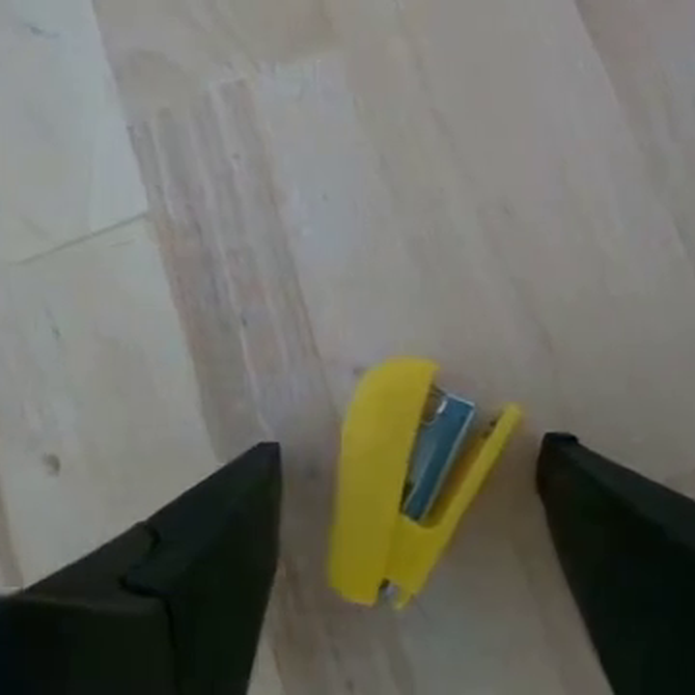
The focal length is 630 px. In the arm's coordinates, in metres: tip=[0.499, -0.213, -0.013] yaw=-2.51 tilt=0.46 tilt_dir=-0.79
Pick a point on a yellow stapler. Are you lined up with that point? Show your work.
Yellow stapler: at (404, 481)
Where the gripper would land: (410, 463)
Error right in the image ≈ -0.001 m
Error up in the image ≈ -0.002 m
Image right, in the arm's axes = (cos(yaw), sin(yaw)) = (cos(-2.51), sin(-2.51)) = (-0.807, -0.590)
Image up, in the arm's axes = (-sin(yaw), cos(yaw)) = (0.590, -0.807)
Move = error right × image right + error up × image up = -0.001 × (-0.807, -0.590) + (-0.002) × (0.590, -0.807) = (0.000, 0.002) m
New position = tip + move = (0.499, -0.213) + (0.000, 0.002) = (0.499, -0.211) m
Length of the move = √(0.000² + 0.002²) = 0.002 m
Lined up (within 0.02 m)? 0.002 < 0.02, so yes
